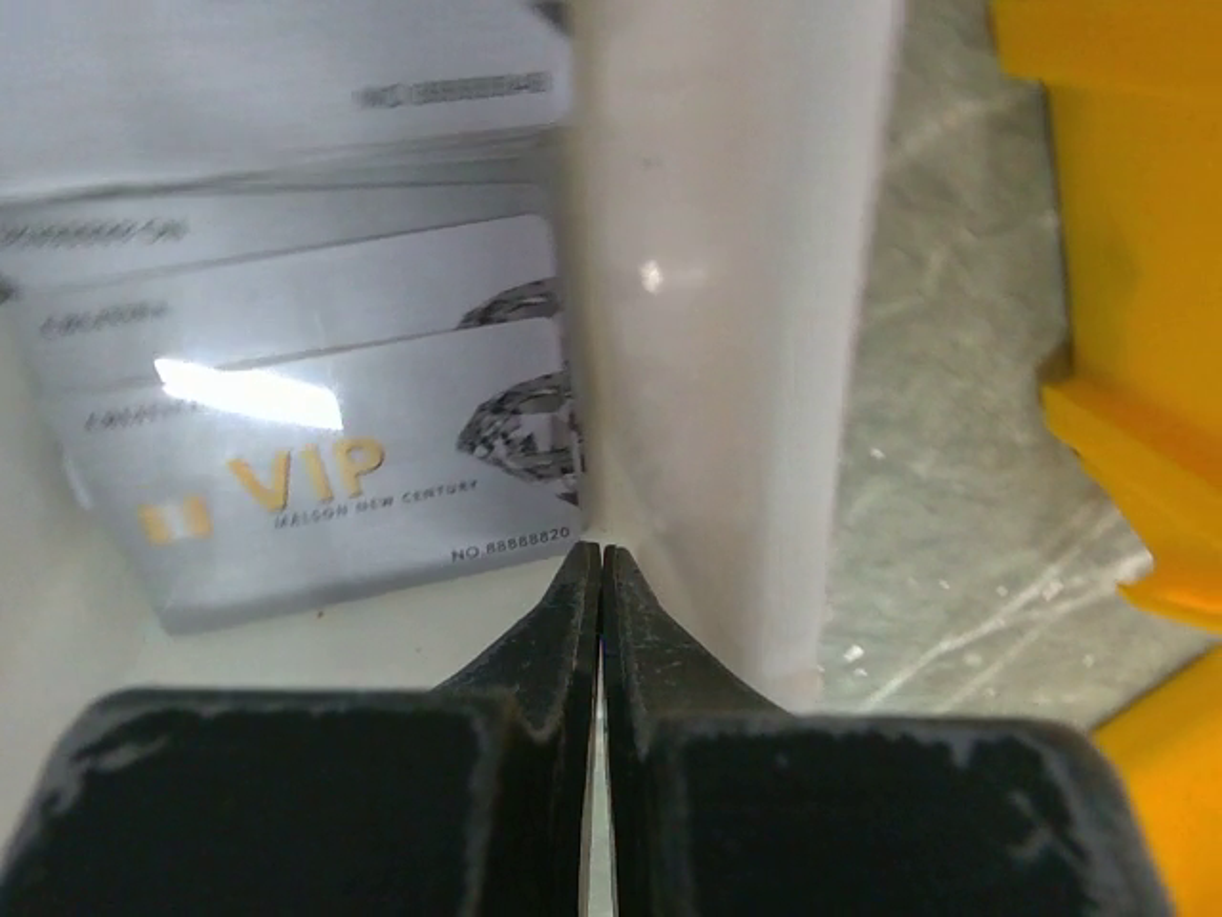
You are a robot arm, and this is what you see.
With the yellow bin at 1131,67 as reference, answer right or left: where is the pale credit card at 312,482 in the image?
left
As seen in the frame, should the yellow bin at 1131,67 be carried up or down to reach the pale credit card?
down
